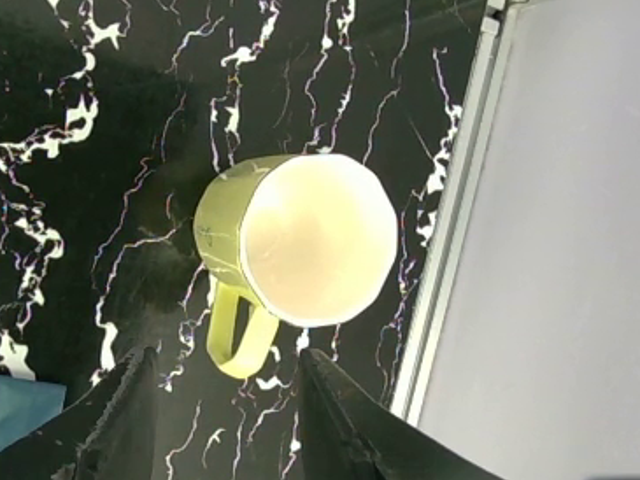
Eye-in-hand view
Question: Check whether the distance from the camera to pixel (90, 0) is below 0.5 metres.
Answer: Yes.

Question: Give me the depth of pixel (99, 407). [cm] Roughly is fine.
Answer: Approximately 10 centimetres.

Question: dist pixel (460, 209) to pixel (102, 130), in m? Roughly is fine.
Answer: I'd say 0.26 metres.

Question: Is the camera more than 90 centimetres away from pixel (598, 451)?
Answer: No.

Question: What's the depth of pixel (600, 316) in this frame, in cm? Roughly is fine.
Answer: The camera is 44 centimetres from pixel (600, 316).

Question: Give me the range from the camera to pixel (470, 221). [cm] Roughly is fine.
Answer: I'd say 54 centimetres.

